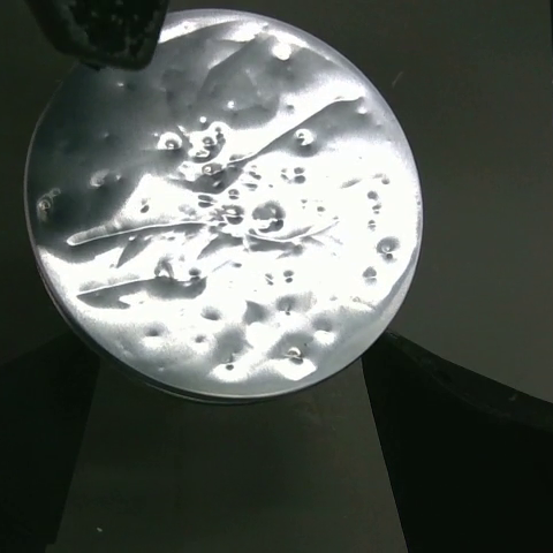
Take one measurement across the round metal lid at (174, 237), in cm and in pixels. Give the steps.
Physical span: about 7.9 cm
Endpoints: (56, 304), (392, 114)
Span in the image = sqrt((392 - 56)^2 + (304 - 114)^2) = 386 px
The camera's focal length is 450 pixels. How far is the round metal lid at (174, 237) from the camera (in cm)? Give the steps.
Depth = focal length * physical span / span in the image = 450 * 7.9 / 386 = 9.2 cm
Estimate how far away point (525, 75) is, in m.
0.240
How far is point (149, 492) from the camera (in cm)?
17.5
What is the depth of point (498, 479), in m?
0.073
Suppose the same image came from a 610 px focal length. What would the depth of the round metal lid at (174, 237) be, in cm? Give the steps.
Depth = focal length * physical span / span in the image = 610 * 7.9 / 386 = 12.5 cm
